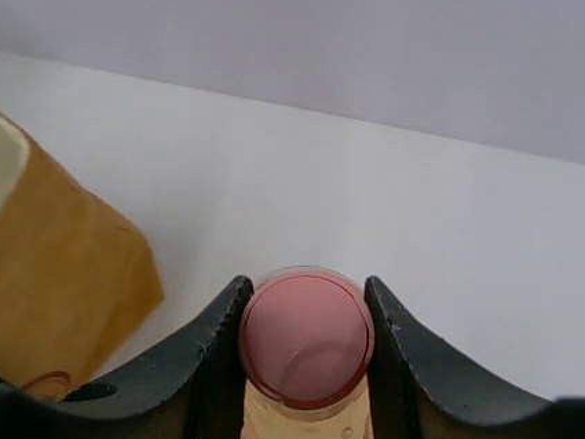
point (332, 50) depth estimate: 586 millimeters
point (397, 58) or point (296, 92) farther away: point (296, 92)
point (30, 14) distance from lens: 654 millimeters
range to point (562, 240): 605 millimeters
